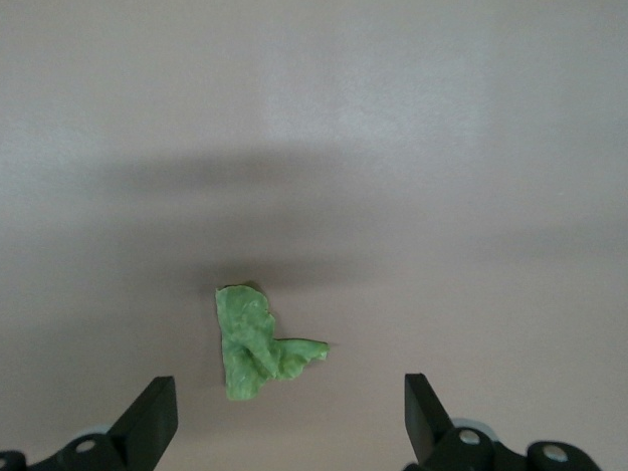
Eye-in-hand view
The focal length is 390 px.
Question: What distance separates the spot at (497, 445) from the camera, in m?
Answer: 0.104 m

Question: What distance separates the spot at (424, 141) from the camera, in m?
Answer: 0.343 m

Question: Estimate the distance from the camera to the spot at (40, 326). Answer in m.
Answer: 0.378 m

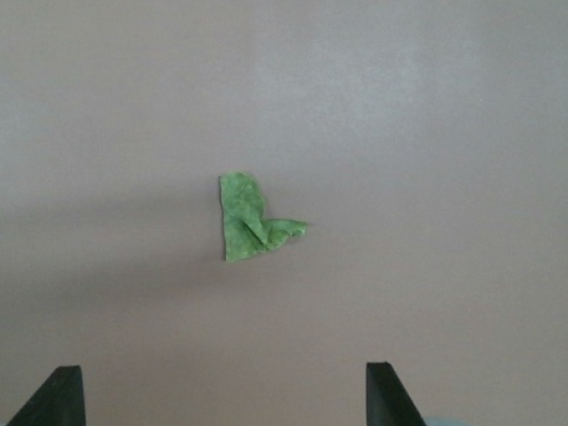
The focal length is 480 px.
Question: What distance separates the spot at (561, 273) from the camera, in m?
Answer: 0.630 m

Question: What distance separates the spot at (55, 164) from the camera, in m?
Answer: 0.592 m

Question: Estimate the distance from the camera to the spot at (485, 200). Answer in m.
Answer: 0.613 m

